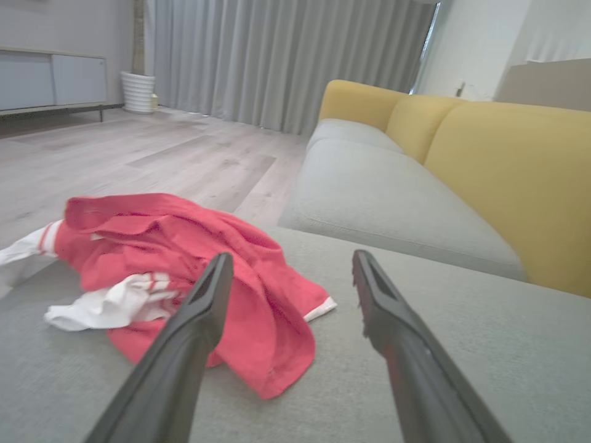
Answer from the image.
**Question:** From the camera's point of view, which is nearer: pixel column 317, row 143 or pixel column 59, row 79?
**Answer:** pixel column 317, row 143

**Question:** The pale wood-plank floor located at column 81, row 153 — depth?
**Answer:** 5.7 ft

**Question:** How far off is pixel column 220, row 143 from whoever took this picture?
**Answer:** 8.4 ft

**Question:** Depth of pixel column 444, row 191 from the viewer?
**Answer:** 3.3 ft

